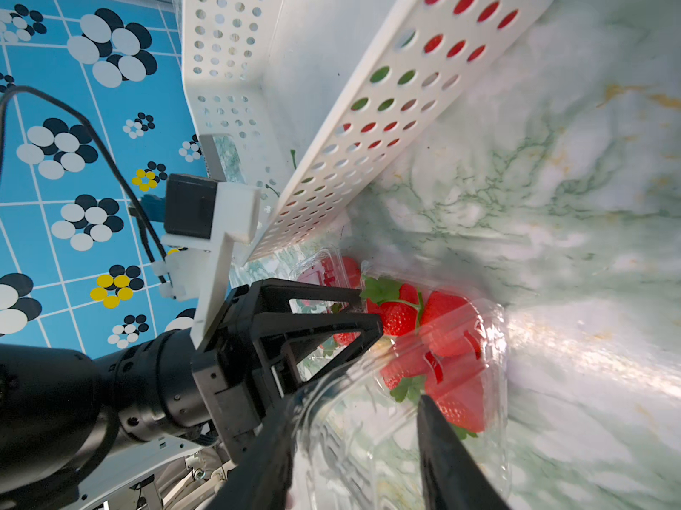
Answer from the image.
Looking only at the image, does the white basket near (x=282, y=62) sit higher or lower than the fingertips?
higher
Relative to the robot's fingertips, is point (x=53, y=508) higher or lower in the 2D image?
lower
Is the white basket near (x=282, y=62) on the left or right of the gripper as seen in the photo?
left
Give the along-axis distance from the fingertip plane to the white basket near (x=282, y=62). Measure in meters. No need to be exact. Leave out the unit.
0.26
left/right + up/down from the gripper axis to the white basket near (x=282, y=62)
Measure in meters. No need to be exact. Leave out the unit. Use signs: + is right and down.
-0.06, -0.12
